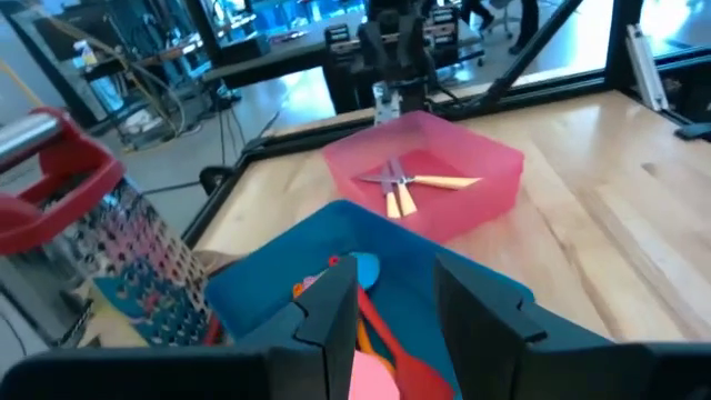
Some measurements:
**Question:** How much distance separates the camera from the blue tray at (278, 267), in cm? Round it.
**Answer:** 40

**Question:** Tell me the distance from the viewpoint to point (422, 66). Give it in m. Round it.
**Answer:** 0.66

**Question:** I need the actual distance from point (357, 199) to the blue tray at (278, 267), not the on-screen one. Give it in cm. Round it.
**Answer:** 14

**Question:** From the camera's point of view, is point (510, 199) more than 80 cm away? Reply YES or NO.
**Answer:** NO

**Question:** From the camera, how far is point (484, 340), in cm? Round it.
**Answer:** 7

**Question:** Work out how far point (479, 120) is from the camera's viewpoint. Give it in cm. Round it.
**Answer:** 66

